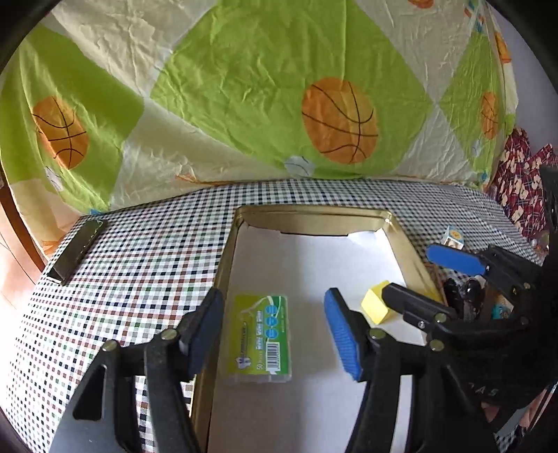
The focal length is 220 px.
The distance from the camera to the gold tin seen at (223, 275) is 19.5 cm.
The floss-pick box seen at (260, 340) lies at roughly 14.5 cm from the camera.
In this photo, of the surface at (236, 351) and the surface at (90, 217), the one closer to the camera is the surface at (236, 351).
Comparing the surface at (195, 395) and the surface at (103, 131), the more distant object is the surface at (103, 131).
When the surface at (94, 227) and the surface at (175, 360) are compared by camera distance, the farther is the surface at (94, 227).
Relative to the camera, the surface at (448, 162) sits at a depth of 38.8 cm.
